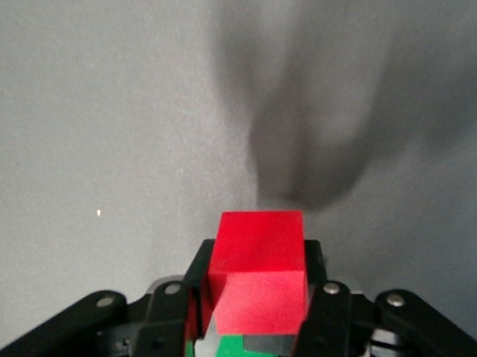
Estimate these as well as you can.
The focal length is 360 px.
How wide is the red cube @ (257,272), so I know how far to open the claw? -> 3.3 centimetres.
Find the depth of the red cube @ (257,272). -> 12.4 centimetres.
